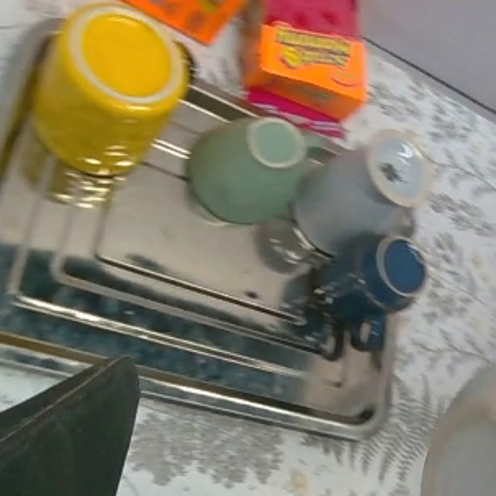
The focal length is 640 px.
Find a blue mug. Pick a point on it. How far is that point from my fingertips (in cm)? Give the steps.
Where the fingertips would meet: pixel (321, 376), depth: about 14.9 cm
Blue mug: pixel (375, 277), depth: about 48.8 cm
Forward = object depth - fingertip depth = 48.8 - 14.9 = 33.9 cm
Right of the fingertips: about 3.8 cm
Down from the fingertips: about -3.4 cm
Total distance = sqrt(forward^2 + right^2 + down^2) = sqrt(33.9^2 + 3.8^2 + (-3.4)^2) = 34.3 cm
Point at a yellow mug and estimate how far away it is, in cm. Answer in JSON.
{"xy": [113, 79], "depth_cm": 39.8}
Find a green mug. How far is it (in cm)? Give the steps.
Location: (248, 166)
Opposite edges: (189, 171), (305, 171)
Size in the image = 305 - 189 = 116 px
True size: about 9.1 cm
Depth = focal length * true size / size in the image = 640 * 9.1 / 116 = 50.2 cm
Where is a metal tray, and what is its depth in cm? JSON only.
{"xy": [69, 269], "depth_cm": 43.9}
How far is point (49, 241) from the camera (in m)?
0.436
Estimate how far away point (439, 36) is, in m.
0.670
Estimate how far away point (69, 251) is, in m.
0.442
